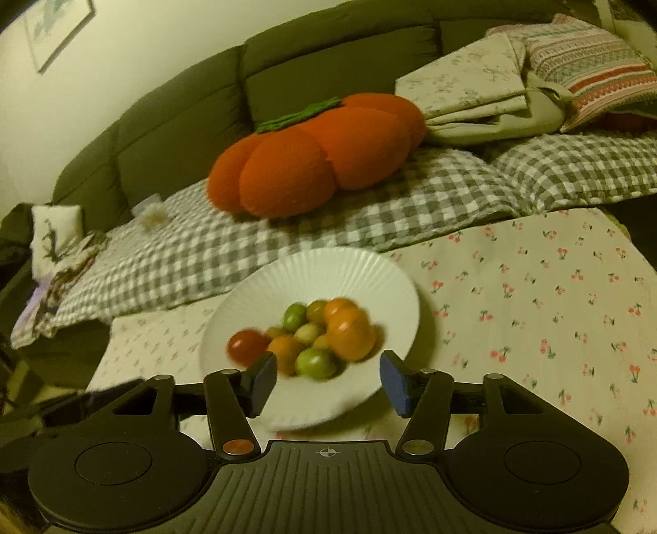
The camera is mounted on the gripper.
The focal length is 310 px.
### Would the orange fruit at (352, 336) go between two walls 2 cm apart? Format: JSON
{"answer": false}

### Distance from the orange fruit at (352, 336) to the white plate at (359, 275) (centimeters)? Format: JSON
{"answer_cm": 9.4}

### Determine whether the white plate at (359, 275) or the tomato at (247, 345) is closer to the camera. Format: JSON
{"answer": "tomato"}

